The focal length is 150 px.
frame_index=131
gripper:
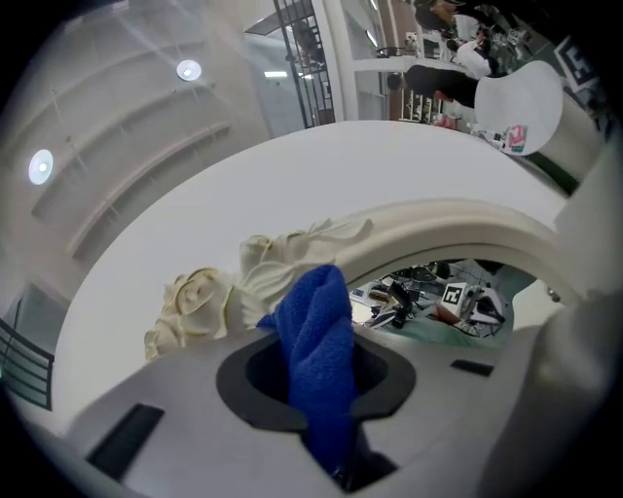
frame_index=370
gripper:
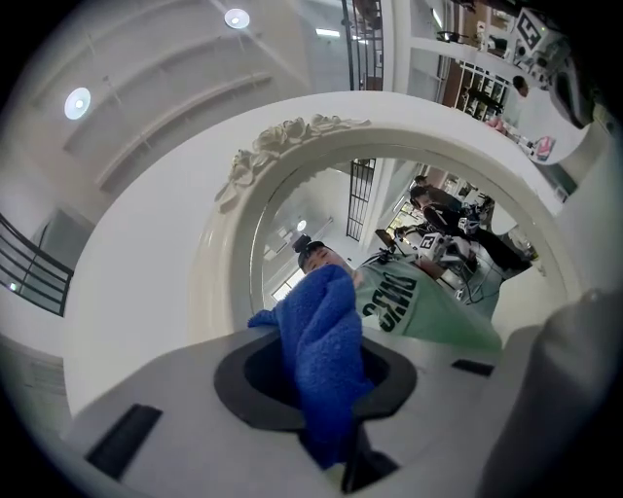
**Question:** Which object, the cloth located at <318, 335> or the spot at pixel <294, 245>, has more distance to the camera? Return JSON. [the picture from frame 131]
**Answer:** {"estimate": "spot at pixel <294, 245>"}

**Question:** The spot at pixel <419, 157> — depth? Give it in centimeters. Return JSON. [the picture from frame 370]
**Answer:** {"estimate_cm": 23.1}

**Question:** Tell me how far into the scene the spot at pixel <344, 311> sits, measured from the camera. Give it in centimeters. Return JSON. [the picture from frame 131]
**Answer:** {"estimate_cm": 7.7}

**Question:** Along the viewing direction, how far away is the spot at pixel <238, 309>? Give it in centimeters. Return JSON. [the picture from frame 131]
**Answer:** {"estimate_cm": 8.6}

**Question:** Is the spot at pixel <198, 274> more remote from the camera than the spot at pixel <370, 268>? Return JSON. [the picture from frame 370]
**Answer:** {"estimate": false}

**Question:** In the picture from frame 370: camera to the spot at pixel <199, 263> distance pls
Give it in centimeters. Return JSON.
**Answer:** {"estimate_cm": 11.6}

